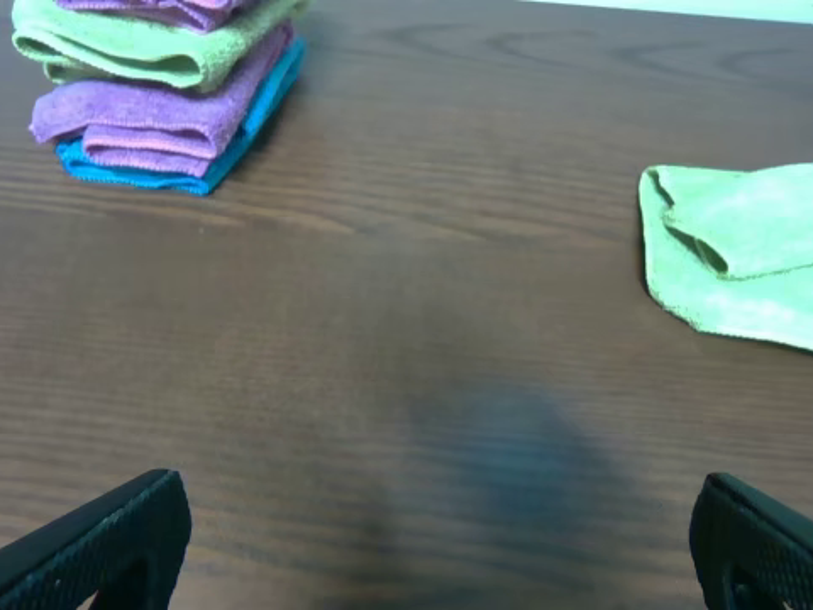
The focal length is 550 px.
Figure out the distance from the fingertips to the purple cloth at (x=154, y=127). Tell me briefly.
It's 11.4 inches.
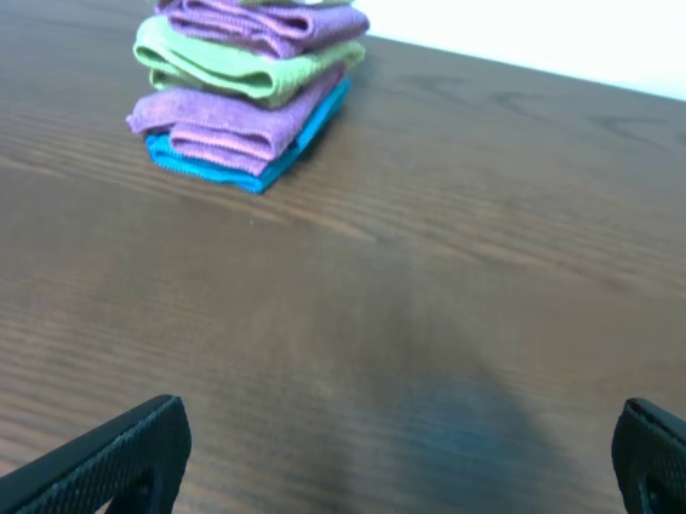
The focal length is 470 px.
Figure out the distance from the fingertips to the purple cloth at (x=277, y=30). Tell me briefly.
It's 11.4 inches.
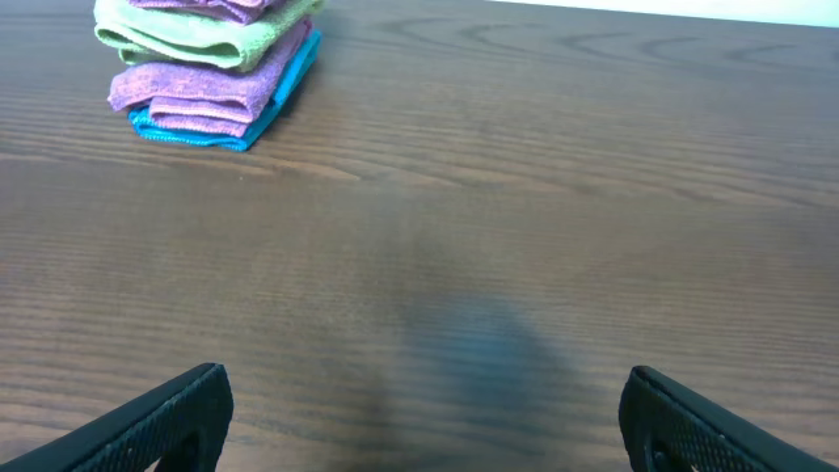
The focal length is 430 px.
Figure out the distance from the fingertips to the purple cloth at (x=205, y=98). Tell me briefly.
It's 11.3 inches.
